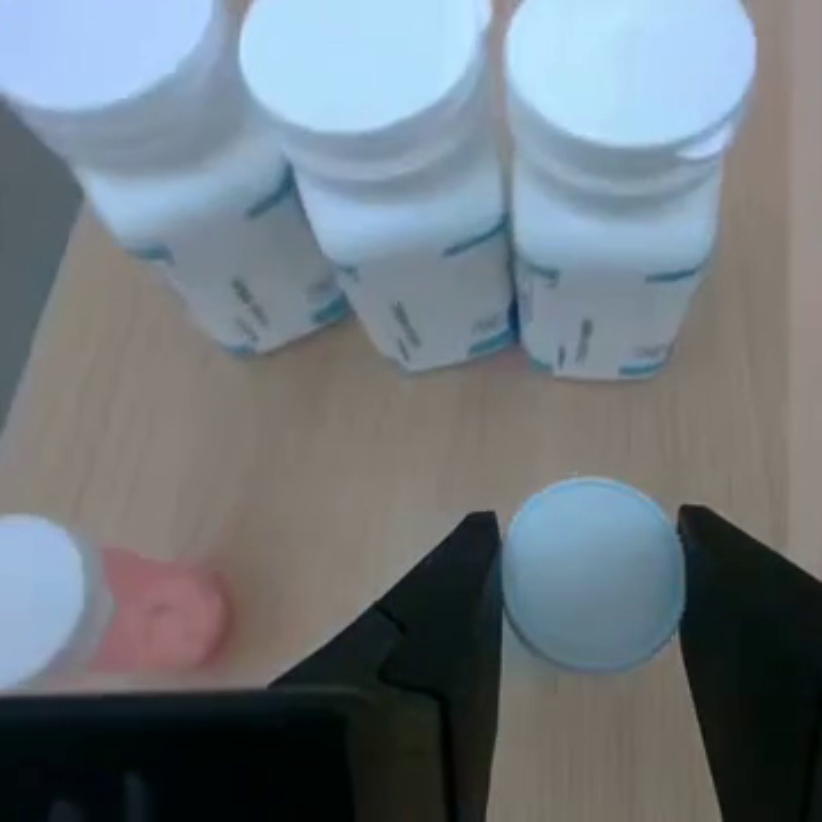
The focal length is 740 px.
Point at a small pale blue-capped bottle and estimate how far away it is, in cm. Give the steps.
Location: (590, 569)
Opposite edges: (592, 478), (592, 670)
Size in the image = 670 - 478 = 192 px
True size ≈ 2.8 cm
Distance = focal length × true size / size in the image = 740 × 2.8 / 192 = 10.8 cm
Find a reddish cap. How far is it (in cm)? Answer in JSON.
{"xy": [62, 599], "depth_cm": 11.2}
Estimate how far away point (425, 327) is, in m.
0.165
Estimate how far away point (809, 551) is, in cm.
31.6
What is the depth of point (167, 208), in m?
0.137
